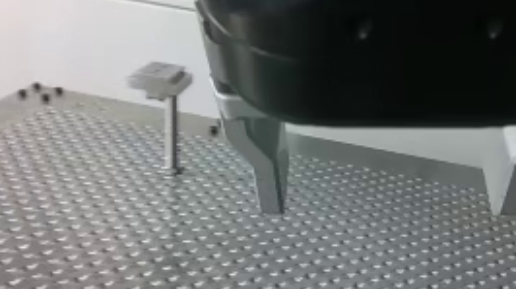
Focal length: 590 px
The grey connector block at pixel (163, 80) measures 5.4 centimetres across.
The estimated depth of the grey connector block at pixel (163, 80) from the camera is 50.6 centimetres.
